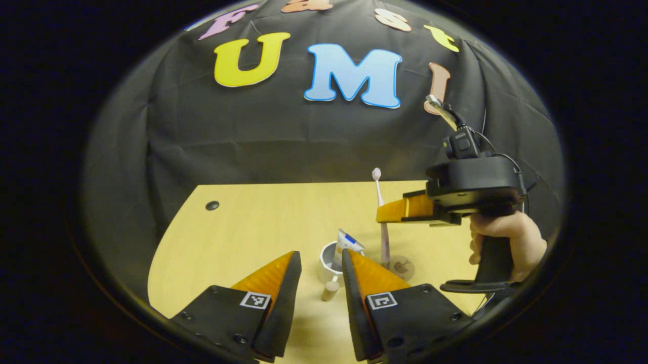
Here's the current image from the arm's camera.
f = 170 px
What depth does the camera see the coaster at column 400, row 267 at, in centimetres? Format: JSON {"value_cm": 35.2}
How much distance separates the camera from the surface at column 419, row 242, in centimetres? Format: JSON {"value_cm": 41.0}
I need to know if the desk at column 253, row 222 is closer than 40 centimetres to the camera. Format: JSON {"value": false}
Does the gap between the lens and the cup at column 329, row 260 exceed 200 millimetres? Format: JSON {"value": true}
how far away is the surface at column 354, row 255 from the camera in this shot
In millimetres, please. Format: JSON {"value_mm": 138}
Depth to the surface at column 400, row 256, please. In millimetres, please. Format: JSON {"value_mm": 384}
